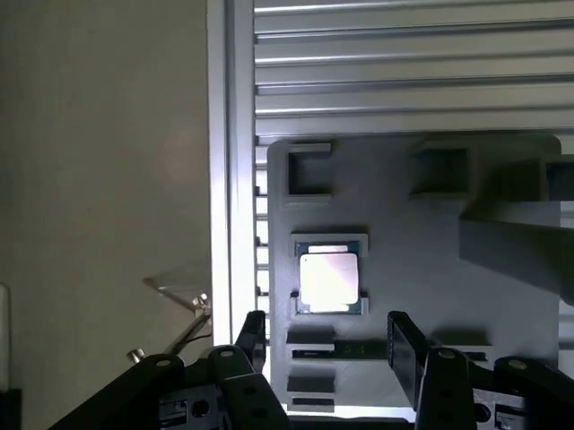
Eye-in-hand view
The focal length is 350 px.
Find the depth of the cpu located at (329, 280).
9.9 inches
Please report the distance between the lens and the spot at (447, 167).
10.1 inches
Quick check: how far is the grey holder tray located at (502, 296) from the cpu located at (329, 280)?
5.1 inches
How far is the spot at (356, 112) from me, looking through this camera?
10.5 inches
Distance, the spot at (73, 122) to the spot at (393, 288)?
49.3 inches
